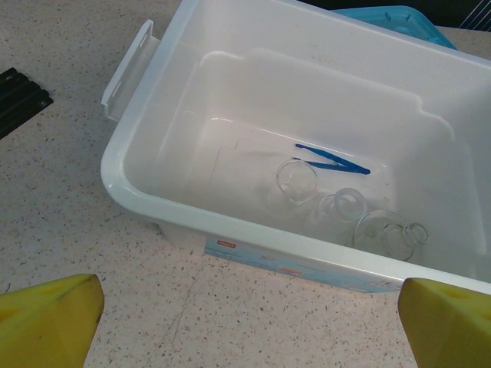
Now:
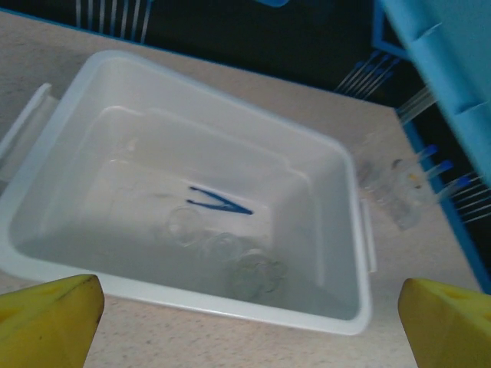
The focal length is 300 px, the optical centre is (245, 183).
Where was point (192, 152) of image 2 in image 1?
[299, 101]
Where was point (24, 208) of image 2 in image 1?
[137, 146]
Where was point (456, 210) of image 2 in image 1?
out of view
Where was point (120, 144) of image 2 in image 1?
[220, 100]
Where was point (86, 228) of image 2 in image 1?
[192, 187]
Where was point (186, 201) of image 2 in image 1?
[294, 158]
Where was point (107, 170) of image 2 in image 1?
[208, 130]
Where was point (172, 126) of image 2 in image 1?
[277, 70]
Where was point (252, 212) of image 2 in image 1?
[369, 172]
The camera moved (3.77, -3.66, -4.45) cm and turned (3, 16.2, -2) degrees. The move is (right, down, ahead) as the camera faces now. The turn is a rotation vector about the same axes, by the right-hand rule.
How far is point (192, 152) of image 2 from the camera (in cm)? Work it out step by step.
In image 1: (299, 101)
Lens distortion: small
Corrected for the turn = (299, 101) rotated by (-3, -16.2, 2) degrees = (216, 119)
Shift in y = 119 - 152 = -33 px
Pixels from centre = 119 - 183 = -64 px
Depth = (focal length * move down - pixels from centre * move ahead) / shift = (300 * (-3.66) - (-64) * (-4.45)) / (-33) = (-1098 - 284.8) / (-33) = -1382.8 / (-33) = 41.9 cm
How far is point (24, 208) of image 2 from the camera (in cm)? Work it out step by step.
In image 1: (137, 146)
Lens distortion: small
Corrected for the turn = (137, 146) rotated by (-3, -16.2, 2) degrees = (30, 151)
Shift in y = 151 - 208 = -57 px
Pixels from centre = 151 - 183 = -32 px
Depth = (focal length * move down - pixels from centre * move ahead) / shift = (300 * (-3.66) - (-32) * (-4.45)) / (-57) = (-1098 - 142.4) / (-57) = -1240.4 / (-57) = 21.8 cm
